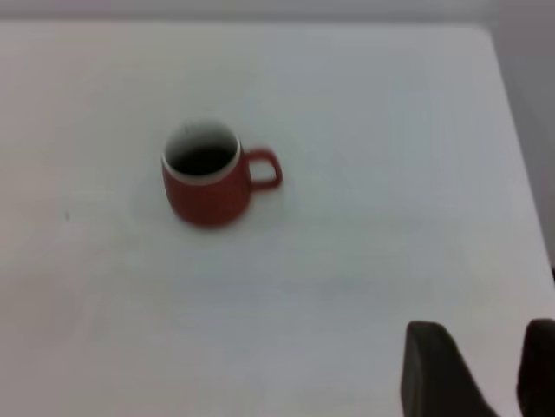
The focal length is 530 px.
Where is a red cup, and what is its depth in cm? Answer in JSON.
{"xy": [204, 195], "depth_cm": 53.6}
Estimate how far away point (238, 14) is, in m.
0.790
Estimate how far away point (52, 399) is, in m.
0.497
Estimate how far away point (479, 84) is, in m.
0.735
